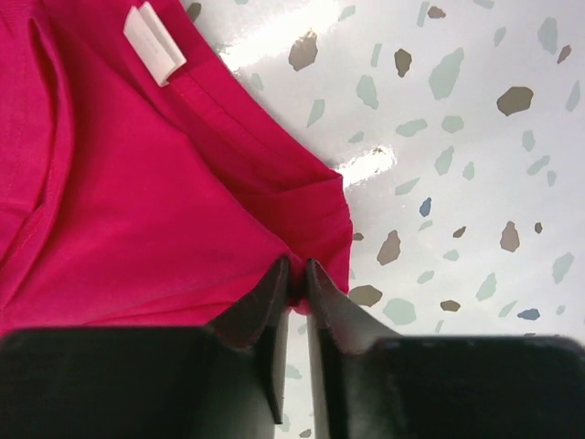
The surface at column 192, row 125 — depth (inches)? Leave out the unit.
6.8

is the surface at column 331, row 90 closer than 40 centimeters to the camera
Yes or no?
yes

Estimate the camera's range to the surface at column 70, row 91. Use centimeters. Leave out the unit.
15.8

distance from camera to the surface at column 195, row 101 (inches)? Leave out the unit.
6.7

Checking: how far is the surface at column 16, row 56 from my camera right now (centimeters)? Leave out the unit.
15.3

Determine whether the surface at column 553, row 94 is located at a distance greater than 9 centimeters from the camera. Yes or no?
yes

